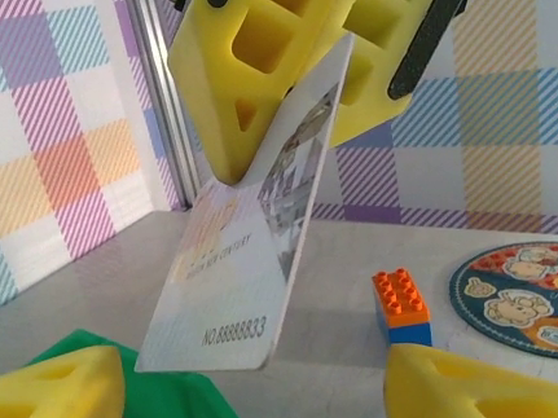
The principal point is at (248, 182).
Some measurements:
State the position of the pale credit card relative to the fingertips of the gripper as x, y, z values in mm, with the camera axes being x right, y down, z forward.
(0, -23, -16)

